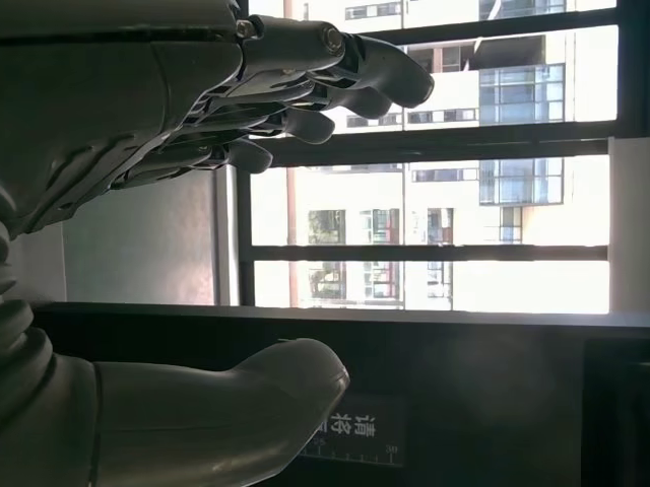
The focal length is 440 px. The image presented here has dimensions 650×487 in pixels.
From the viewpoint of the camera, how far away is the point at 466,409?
0.258m

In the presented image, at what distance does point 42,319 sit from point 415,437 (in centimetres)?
27.6

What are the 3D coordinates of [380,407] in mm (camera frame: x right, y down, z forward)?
(34, 100, 267)

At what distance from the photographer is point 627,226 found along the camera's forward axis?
195.0 cm

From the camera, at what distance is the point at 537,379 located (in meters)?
0.250

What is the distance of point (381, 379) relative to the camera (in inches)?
10.50

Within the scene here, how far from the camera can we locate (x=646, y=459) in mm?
242

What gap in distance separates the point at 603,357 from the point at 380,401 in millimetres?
126

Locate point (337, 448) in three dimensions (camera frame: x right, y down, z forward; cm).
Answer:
(0.8, 12.9, 27.3)

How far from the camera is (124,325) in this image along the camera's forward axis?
0.300 m

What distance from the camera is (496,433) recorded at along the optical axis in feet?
0.838

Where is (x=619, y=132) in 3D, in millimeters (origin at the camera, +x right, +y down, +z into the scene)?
(1327, -502, 2016)

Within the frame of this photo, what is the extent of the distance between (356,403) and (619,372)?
146mm

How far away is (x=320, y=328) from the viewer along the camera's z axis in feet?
0.894

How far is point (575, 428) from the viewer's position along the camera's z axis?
24.8 centimetres

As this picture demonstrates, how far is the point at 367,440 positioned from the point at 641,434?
15.0 centimetres

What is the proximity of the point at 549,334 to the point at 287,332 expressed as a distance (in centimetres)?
15.2
